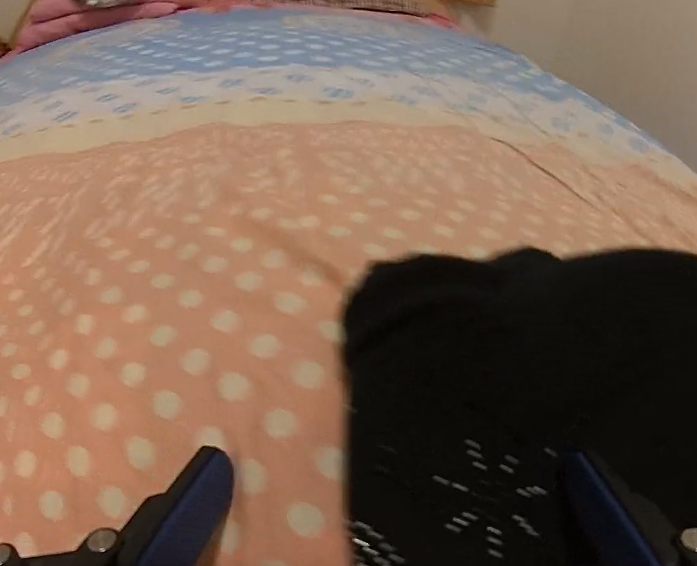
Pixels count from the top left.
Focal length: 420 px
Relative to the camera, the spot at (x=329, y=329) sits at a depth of 0.150 m.
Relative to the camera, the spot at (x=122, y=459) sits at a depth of 0.110 m.
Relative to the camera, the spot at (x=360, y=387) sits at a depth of 0.131 m.
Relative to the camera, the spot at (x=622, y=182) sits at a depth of 0.347 m.
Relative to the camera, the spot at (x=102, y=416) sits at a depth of 0.120 m.
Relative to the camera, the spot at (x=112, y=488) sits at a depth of 0.103 m.
